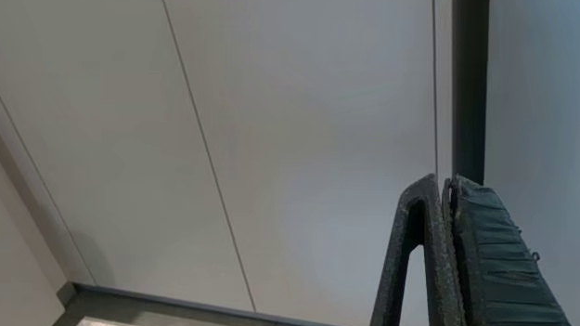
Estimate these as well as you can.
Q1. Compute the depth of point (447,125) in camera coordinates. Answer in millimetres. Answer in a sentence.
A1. Point (447,125) has a depth from the camera of 678 mm.

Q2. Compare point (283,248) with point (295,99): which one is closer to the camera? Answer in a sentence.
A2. When point (283,248) and point (295,99) are compared by distance to the camera, the closer is point (295,99).

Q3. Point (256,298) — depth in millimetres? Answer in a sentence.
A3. Seen from the camera, point (256,298) lies at a depth of 991 mm.

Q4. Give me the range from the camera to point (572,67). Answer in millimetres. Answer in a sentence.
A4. Point (572,67) is at a depth of 503 mm.

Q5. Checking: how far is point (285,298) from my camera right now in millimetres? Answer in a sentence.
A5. Seen from the camera, point (285,298) lies at a depth of 964 mm.

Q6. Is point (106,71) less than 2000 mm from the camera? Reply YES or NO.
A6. YES

